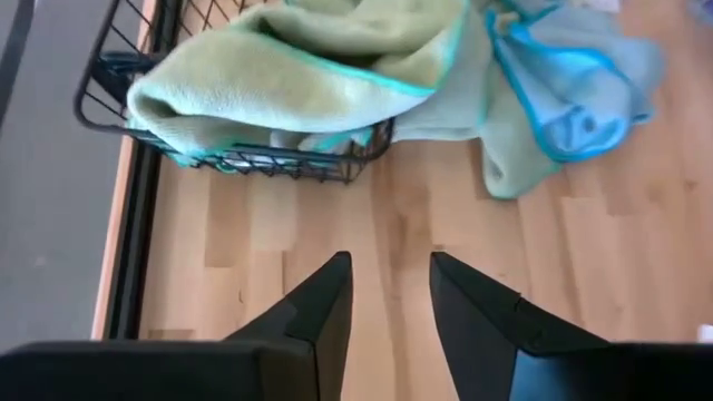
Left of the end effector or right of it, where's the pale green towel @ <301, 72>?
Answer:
left
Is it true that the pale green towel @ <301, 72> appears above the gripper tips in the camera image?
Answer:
yes
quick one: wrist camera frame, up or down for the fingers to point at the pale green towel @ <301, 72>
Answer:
up
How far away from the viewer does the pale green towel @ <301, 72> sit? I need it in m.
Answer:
0.228 metres
